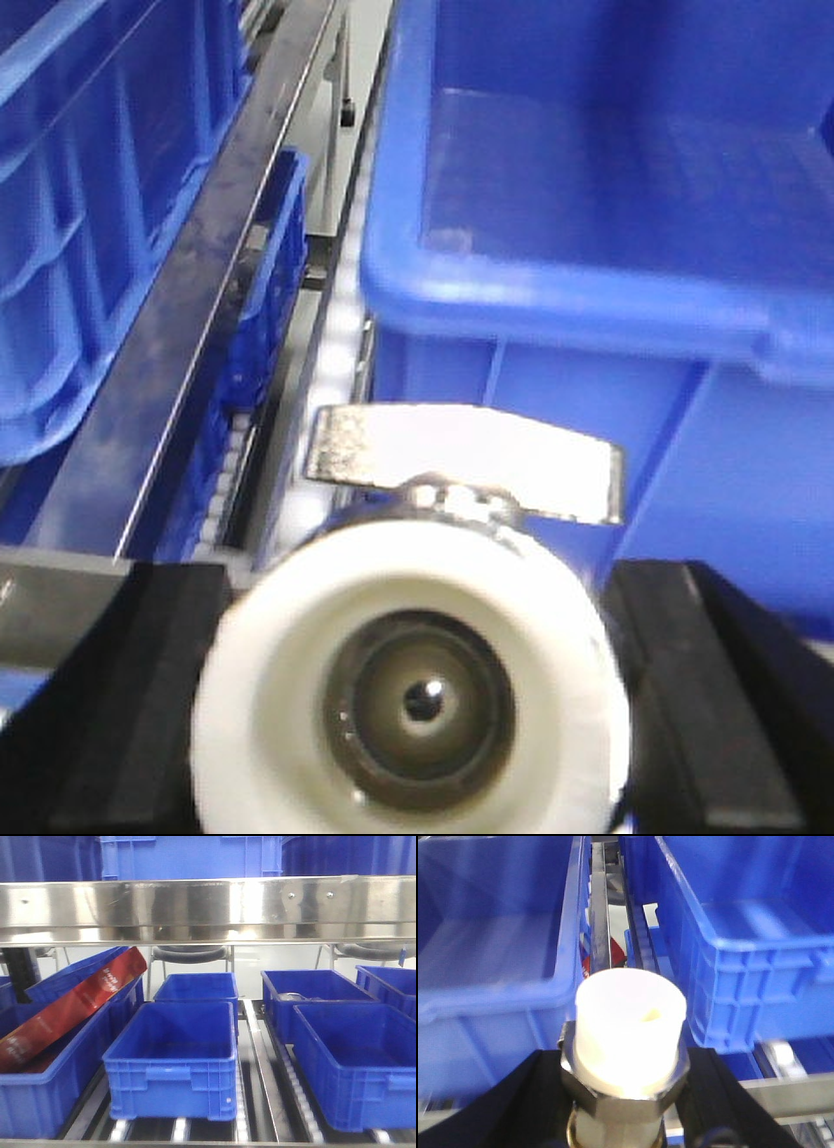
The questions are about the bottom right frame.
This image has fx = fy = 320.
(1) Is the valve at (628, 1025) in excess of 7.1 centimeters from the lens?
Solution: yes
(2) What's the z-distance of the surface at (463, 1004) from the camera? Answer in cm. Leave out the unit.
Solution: 26.1
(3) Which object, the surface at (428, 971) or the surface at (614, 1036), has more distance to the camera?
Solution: surface at (428, 971)
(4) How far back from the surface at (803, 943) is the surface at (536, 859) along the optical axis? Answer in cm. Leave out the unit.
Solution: 33.2
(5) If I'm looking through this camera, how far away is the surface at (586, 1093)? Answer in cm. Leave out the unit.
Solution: 9.1
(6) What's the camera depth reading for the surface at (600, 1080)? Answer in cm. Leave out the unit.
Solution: 9.0
